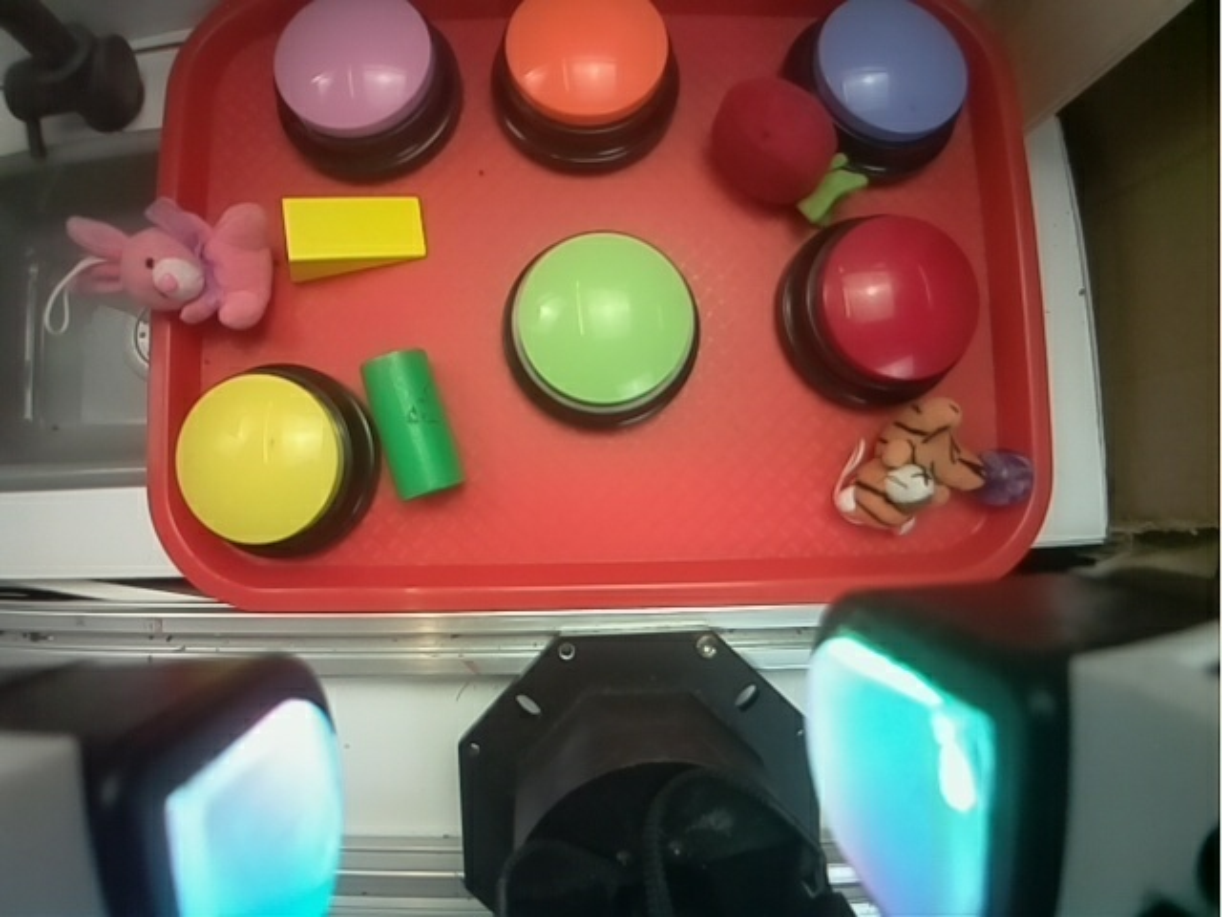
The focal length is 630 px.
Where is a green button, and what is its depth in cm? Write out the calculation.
Position in the image: (604, 310)
Endpoints: (512, 321), (695, 321)
Apparent size = 695 - 512 = 183 px
True size: about 7.4 cm
Distance = focal length * true size / apparent size = 630 * 7.4 / 183 = 25.5 cm
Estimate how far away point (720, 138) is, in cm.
26.9
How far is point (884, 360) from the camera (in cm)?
25.7
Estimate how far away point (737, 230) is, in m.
0.289
